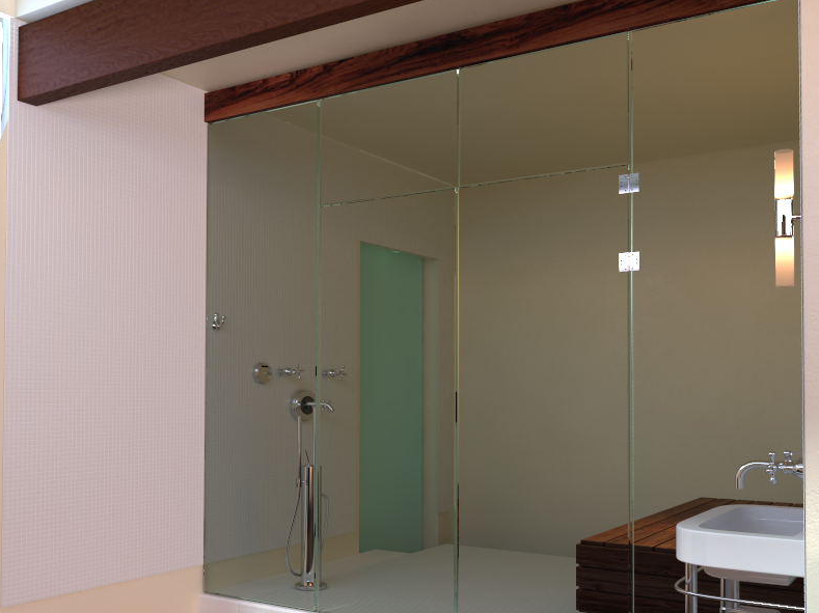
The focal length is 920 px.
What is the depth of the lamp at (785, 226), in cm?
221.9
